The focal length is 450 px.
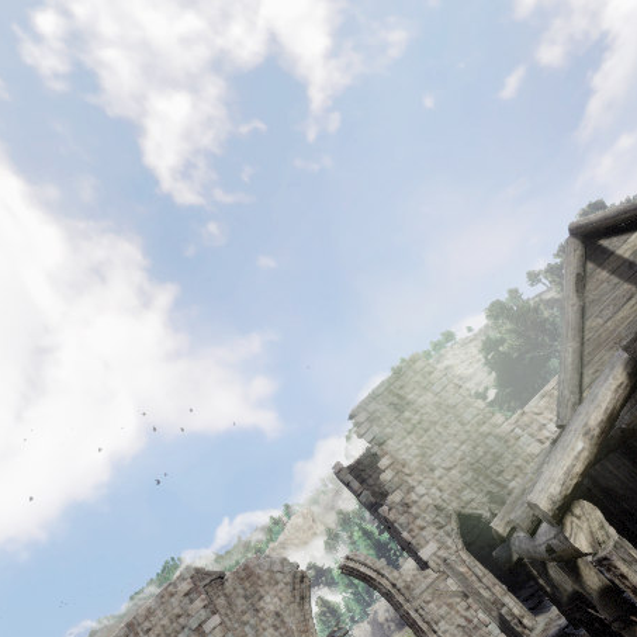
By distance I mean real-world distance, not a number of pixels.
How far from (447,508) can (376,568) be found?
3.45 metres

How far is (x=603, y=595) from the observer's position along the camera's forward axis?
6.82 metres

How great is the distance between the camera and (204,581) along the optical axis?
632 inches

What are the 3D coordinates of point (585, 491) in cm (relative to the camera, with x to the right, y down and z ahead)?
(666, 442, 1150)

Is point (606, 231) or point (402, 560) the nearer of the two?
point (606, 231)

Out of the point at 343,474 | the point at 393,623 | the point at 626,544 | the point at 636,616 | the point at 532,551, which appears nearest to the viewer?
the point at 626,544

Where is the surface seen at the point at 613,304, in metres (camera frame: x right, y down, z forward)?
(7.07, -0.23, 11.70)

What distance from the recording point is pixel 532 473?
9.90m

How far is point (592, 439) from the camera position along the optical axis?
5.91 metres

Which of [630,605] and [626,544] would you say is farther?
[630,605]

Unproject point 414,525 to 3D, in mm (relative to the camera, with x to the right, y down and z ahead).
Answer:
(3513, 7732, 16257)

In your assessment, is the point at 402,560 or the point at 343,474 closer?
the point at 343,474

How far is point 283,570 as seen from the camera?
52.9 feet

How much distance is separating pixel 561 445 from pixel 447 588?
11831mm

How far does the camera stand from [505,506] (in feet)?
31.7

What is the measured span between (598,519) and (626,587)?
0.75m

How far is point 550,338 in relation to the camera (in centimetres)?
5112

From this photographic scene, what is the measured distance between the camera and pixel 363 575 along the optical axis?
51.5 feet

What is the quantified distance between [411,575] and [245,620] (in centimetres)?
635

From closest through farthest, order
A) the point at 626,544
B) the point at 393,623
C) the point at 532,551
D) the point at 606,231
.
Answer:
1. the point at 626,544
2. the point at 532,551
3. the point at 606,231
4. the point at 393,623

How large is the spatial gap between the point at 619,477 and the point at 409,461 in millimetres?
9484

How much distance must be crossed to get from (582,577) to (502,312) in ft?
166

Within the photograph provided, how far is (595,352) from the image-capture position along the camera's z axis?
1121cm
